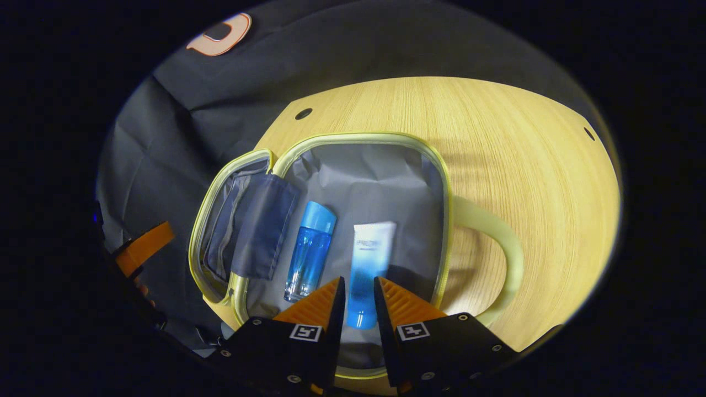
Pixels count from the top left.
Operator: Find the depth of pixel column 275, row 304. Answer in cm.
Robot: 18.7 cm.
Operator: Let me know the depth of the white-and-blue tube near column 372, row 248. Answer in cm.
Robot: 17.3 cm.
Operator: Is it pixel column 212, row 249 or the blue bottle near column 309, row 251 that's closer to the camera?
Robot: The blue bottle near column 309, row 251.
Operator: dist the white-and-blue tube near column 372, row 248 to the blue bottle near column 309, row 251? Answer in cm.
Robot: 7.4 cm.
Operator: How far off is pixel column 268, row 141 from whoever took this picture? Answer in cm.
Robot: 41.8 cm.
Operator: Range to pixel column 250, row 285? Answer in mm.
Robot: 171 mm.
